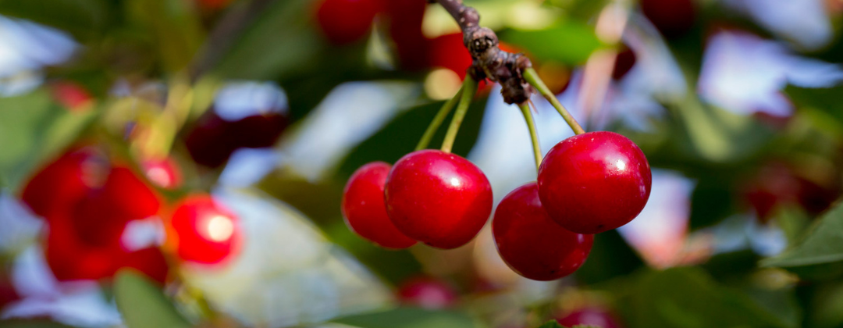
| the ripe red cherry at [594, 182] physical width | 2 centimeters |
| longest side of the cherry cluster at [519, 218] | 5 centimeters |
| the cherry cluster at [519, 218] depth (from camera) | 16 centimeters |
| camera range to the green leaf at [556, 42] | 25 centimeters |
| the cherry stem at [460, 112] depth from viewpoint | 16 centimeters |
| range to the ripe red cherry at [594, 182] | 14 centimeters |
